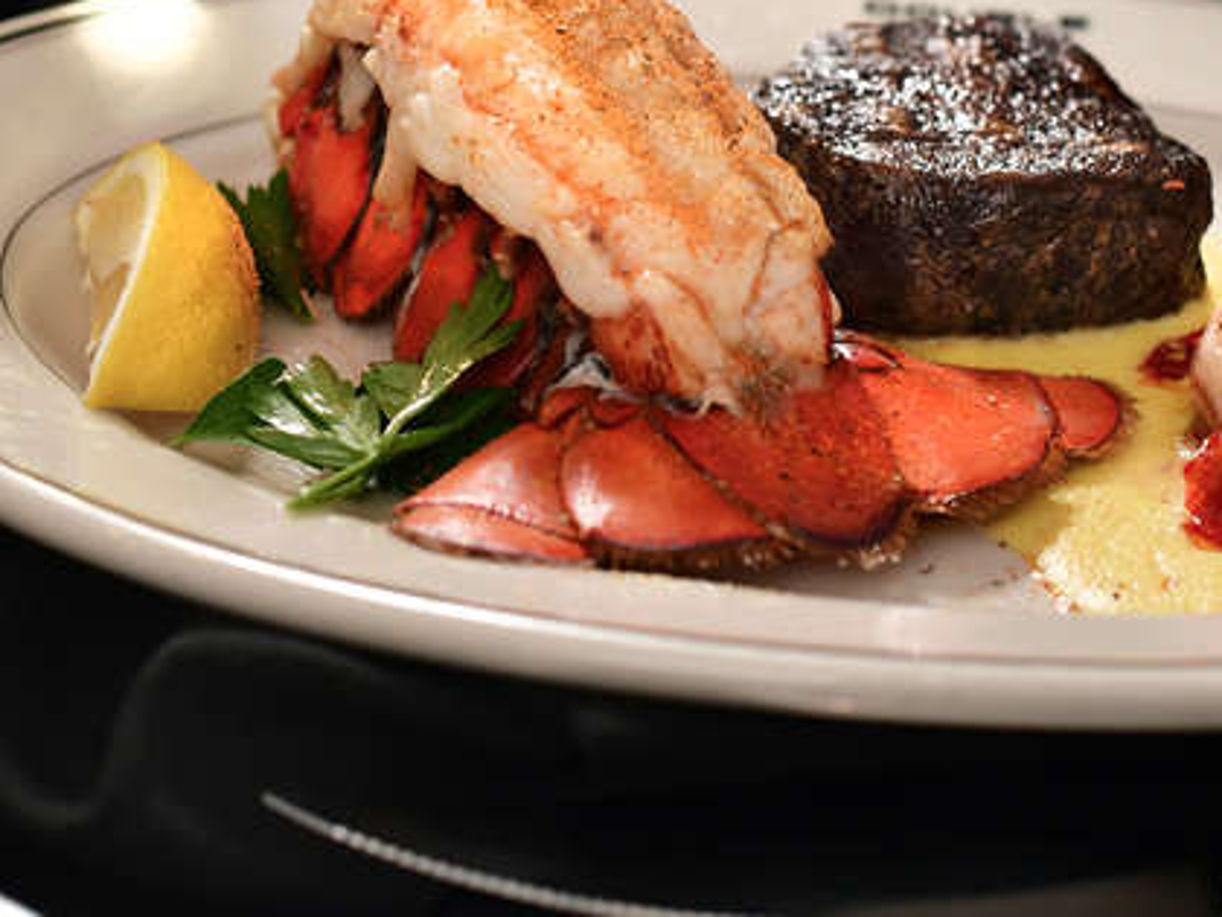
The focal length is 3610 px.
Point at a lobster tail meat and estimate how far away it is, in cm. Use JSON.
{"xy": [624, 266], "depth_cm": 49.9}
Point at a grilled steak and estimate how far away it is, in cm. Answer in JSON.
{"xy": [984, 179], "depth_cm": 56.7}
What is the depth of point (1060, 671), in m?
0.43
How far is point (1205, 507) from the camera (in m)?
0.51
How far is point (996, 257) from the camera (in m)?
0.57
